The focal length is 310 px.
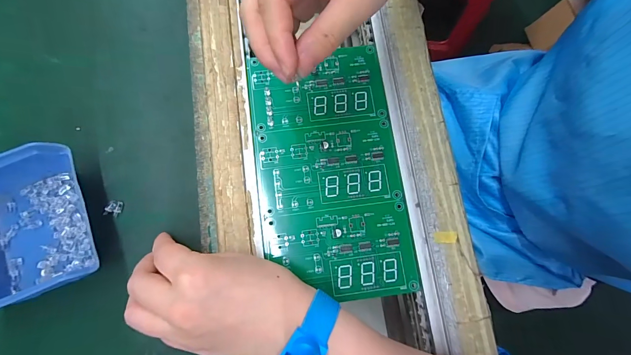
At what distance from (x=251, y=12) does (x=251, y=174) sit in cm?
13.2

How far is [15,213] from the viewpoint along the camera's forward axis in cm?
25.2

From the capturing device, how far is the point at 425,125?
27.6cm

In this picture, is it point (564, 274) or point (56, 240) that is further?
point (564, 274)

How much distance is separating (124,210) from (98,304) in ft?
0.252

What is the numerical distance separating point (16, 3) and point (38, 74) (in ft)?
0.254

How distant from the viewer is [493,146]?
14.55 inches

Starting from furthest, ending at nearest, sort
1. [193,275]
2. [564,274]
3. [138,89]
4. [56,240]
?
[564,274]
[138,89]
[56,240]
[193,275]

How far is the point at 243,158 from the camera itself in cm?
27.1

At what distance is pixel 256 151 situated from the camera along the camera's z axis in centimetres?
27.8

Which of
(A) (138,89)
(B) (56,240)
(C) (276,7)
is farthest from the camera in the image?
(A) (138,89)

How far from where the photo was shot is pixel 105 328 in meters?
0.242

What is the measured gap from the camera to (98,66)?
28.3 centimetres

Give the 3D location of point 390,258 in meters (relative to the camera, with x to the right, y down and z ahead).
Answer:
(0.064, 0.068, 0.262)

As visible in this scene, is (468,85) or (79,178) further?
(468,85)

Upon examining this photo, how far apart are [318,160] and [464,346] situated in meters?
0.190

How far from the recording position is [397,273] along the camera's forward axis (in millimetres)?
262

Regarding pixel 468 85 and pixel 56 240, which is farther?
pixel 468 85

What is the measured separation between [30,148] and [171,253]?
0.433ft

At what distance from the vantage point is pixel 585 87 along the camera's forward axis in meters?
0.222

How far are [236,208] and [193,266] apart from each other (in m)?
0.075

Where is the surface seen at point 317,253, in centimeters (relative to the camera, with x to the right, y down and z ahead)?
(0.2, 6.5, 26.2)

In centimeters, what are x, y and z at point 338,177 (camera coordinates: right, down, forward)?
(2.1, 0.0, 27.6)
